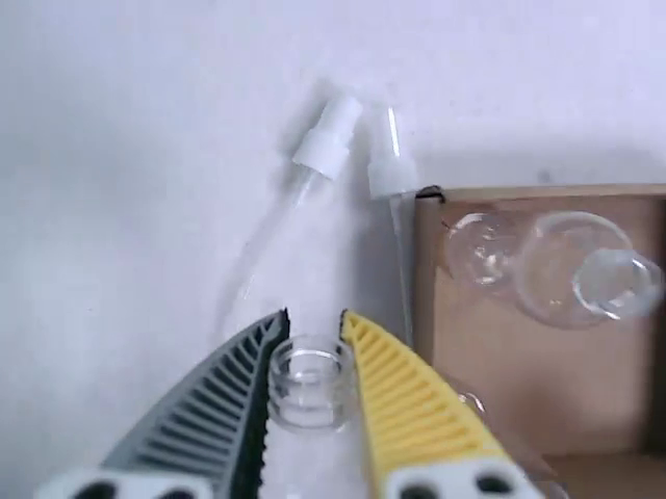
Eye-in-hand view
Prompt: Compared with the surface at (222, 472), is the surface at (588, 301) closer to the camera?
Response: No

Prompt: Tell me the distance from the camera to the surface at (542, 89). I need it in cm.
Response: ~25.0 cm

Prompt: How far is the surface at (251, 294) from me, looking through this camera, in cm?
Response: ~24.7 cm

